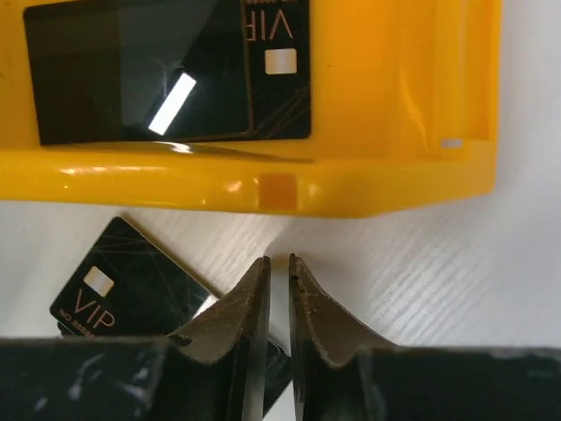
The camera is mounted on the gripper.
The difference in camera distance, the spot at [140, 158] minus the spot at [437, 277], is -7 cm.
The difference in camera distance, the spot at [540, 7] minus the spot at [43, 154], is 5 cm.
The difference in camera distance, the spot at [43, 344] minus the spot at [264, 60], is -11 cm.
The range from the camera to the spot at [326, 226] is 15 cm.
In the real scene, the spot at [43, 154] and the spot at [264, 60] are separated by 9 cm, point to point.
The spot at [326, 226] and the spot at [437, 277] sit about 5 cm from each other.
